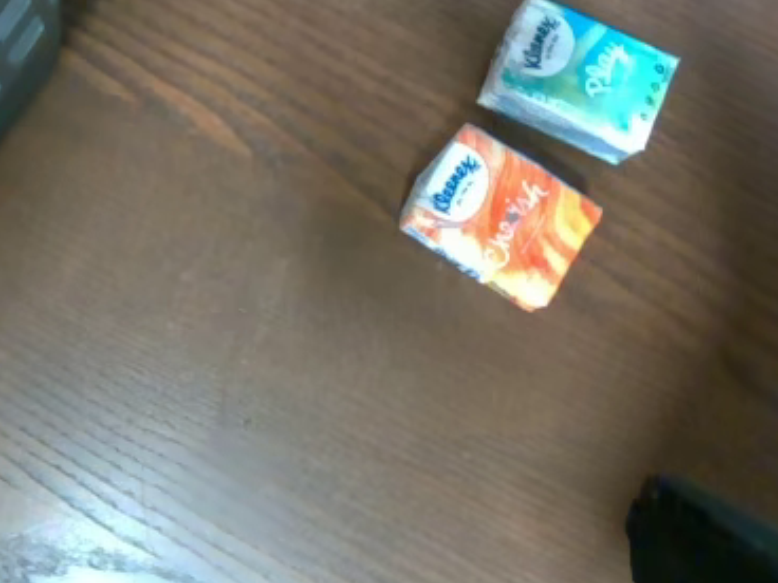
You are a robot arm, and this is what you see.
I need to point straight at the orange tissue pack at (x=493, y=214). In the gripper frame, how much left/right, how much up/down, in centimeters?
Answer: 8.7 centimeters right, 3.7 centimeters down
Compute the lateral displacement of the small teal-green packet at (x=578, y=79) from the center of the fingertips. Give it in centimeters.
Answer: 12.7 centimeters right
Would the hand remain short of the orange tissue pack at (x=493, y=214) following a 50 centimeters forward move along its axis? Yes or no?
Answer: No
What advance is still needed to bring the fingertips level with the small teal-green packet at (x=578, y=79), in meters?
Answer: 0.242 meters
